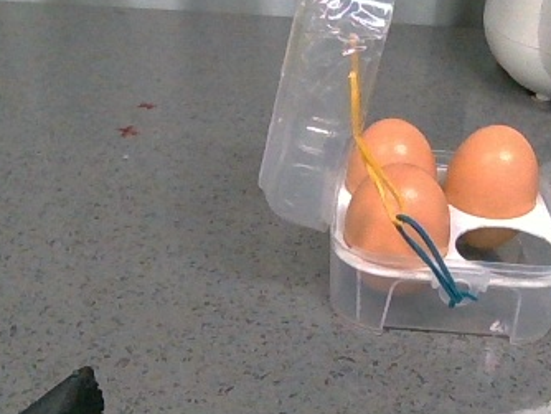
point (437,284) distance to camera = 0.241 meters
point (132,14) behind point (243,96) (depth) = 0.235 meters
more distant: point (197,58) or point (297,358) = point (197,58)
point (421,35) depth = 0.704 meters
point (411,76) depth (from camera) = 0.568 meters
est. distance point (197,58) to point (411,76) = 0.190 meters
